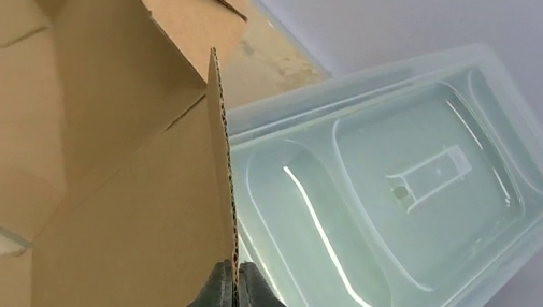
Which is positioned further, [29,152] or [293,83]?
[293,83]

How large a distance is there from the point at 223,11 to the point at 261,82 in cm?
39.2

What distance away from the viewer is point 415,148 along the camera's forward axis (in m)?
0.356

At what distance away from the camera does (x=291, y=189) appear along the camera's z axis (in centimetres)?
27.3

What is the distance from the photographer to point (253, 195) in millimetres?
256

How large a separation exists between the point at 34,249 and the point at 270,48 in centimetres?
40.0

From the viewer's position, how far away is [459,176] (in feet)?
1.214

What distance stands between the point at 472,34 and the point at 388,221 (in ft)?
1.205

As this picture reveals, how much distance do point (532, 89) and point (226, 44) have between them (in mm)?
495

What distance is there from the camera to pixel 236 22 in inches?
8.57

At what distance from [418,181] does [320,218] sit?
0.102 meters

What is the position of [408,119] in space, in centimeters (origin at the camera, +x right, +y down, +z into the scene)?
(10.5, -2.6, 36.9)

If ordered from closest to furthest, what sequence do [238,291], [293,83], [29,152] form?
1. [238,291]
2. [29,152]
3. [293,83]

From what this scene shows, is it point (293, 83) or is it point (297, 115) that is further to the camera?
point (293, 83)

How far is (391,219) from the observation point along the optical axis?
31.0 centimetres

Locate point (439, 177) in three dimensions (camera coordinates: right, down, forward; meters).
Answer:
(0.124, 0.018, 0.355)

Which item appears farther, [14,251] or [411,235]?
[14,251]

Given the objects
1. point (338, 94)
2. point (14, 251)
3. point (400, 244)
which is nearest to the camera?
point (400, 244)

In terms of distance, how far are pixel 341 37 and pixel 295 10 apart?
3.04 inches

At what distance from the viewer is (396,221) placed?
0.312m

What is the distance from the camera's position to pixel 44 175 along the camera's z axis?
1.301 feet

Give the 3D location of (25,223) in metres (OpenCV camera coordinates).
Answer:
(-0.206, 0.059, 0.376)

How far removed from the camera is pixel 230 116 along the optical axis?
0.283 m
